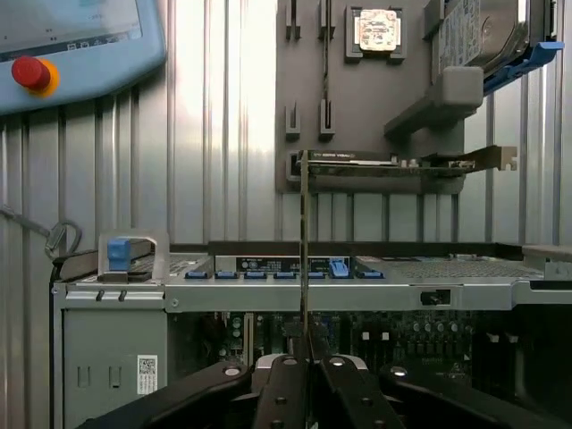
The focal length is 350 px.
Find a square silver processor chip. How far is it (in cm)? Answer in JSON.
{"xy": [380, 29], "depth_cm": 36.8}
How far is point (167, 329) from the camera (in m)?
0.227
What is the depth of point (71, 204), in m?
0.382
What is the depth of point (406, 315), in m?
0.376
